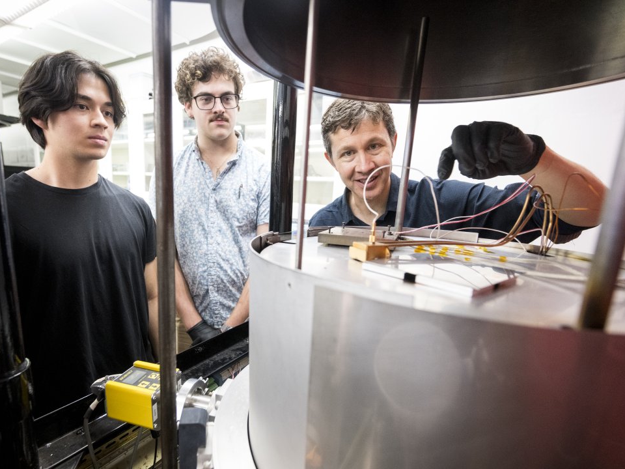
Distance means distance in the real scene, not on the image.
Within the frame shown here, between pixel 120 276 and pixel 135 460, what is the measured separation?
1.92ft

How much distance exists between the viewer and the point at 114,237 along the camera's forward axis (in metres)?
1.03

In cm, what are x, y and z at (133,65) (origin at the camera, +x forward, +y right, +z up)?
(309, -173, 164)

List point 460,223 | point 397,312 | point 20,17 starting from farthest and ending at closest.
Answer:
1. point 20,17
2. point 460,223
3. point 397,312

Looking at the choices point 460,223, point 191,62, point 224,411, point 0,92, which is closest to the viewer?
point 224,411

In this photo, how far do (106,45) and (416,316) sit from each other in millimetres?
3537

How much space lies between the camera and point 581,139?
1275 millimetres

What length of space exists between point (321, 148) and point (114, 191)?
5.00 feet

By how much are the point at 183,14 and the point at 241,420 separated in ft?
8.07

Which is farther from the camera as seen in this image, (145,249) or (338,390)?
(145,249)

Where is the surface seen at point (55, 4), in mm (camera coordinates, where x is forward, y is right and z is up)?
(2099, -1699, 1522)

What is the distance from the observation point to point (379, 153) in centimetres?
110

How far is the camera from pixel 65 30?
2.49 m

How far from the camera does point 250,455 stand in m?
0.35

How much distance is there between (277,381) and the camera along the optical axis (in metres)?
0.29

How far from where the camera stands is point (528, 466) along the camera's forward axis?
21cm

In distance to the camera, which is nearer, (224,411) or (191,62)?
(224,411)

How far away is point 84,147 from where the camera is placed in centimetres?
97

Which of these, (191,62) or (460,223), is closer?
(460,223)

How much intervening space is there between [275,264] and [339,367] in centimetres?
10

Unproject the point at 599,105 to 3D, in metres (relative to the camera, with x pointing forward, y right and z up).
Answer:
(1.22, 1.08, 0.49)

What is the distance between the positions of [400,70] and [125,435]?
30.8 inches

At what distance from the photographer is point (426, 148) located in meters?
1.71
